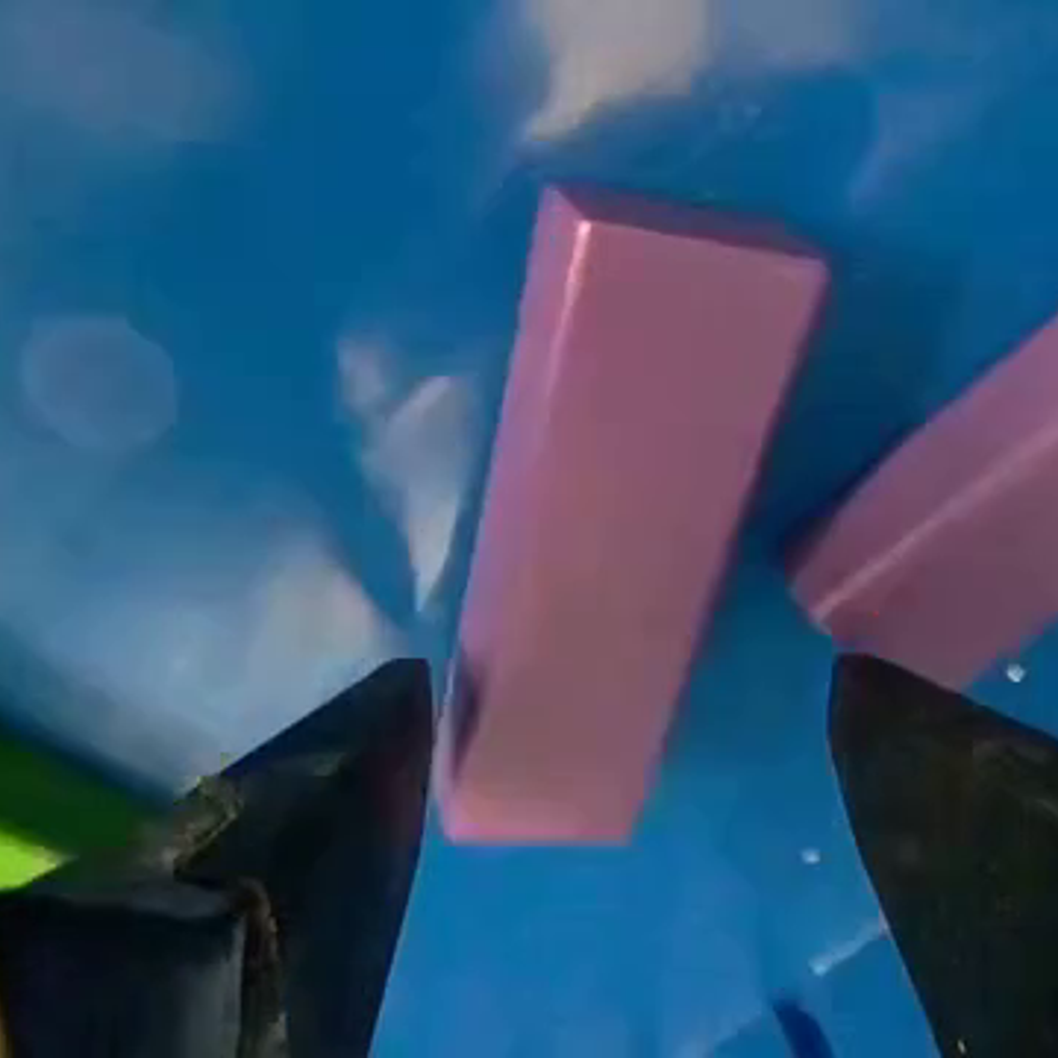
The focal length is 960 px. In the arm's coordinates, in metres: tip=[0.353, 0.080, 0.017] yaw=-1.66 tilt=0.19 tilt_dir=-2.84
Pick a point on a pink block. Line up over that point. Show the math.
Pink block: pixel (621, 504)
Where the gripper would land: (641, 693)
Offset right in the image ≈ -0.003 m
Offset up in the image ≈ 0.025 m
Image right, in the arm's axes = (cos(yaw), sin(yaw)) = (cos(-1.66), sin(-1.66)) = (-0.089, -0.996)
Image up, in the arm's axes = (-sin(yaw), cos(yaw)) = (0.996, -0.089)
Move = offset right × image right + offset up × image up = -0.003 × (-0.089, -0.996) + 0.025 × (0.996, -0.089) = (0.025, 0.001) m
New position = tip + move = (0.353, 0.080) + (0.025, 0.001) = (0.378, 0.081) m
Distance to move = √(0.025² + 0.001²) = 0.025 m
Lined up before the move (within 0.02 m)? 0.025 ≥ 0.02, so no
